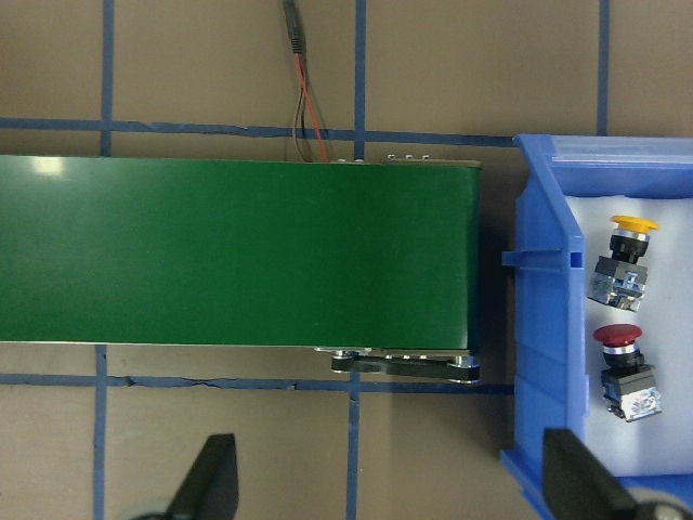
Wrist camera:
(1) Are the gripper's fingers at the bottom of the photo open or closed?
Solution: Open
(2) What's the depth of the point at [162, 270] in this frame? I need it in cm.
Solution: About 40.5 cm
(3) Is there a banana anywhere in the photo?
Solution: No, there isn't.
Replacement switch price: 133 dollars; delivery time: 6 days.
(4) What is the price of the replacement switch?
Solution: 133 dollars
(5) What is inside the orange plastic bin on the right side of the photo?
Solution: The bin is blue, not orange, and it holds two push-button switches.
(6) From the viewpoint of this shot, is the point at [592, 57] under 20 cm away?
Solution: Nope
